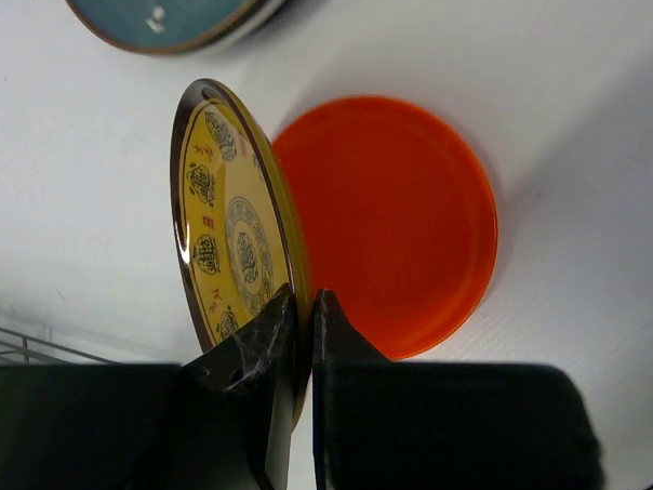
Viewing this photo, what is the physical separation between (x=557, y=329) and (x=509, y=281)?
0.109 feet

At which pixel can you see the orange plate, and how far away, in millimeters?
(400, 224), 235 millimeters

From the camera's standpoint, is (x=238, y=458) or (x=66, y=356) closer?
(x=238, y=458)

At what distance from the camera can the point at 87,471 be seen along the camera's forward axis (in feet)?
0.094

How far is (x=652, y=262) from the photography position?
0.642ft

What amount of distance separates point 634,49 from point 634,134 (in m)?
0.037

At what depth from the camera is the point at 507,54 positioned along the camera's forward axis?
0.212 meters

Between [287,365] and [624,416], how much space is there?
204mm

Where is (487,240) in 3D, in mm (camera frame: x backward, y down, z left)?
(-219, -2, -83)

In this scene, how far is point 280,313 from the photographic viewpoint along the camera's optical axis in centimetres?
11.4

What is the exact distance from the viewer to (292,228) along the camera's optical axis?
5.09 inches

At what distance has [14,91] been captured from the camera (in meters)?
0.390

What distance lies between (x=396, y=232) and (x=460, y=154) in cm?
5.3

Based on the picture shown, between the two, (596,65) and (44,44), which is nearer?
(596,65)

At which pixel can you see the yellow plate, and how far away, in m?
(232, 229), 0.200 m

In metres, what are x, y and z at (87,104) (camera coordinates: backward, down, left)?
(-0.349, -0.116, 0.198)

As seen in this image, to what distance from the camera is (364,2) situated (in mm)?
239

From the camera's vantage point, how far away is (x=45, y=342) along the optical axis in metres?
0.409

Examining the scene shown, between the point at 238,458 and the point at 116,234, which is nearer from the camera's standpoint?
the point at 238,458
